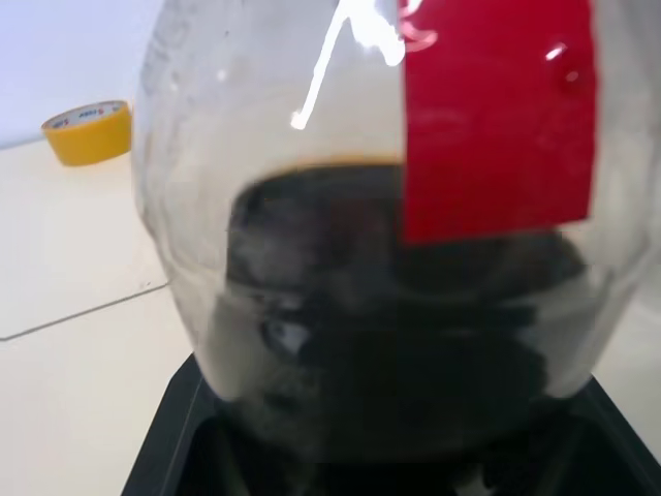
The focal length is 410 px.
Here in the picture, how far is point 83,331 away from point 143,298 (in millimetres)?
37

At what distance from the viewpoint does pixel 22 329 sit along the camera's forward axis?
0.816 ft

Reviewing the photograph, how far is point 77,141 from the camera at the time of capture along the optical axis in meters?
0.445

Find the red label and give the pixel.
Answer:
(498,115)

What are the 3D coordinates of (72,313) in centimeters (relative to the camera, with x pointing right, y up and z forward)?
(-16.2, -4.0, 25.3)

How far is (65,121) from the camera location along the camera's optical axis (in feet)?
1.536

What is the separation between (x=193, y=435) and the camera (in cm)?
6.2

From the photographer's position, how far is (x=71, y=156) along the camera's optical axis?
45.6cm

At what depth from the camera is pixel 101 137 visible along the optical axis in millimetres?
442

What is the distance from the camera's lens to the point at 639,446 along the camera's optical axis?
6.4cm

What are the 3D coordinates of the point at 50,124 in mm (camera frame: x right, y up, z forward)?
(-327, 145, 467)

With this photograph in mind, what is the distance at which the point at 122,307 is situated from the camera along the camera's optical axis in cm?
25.2
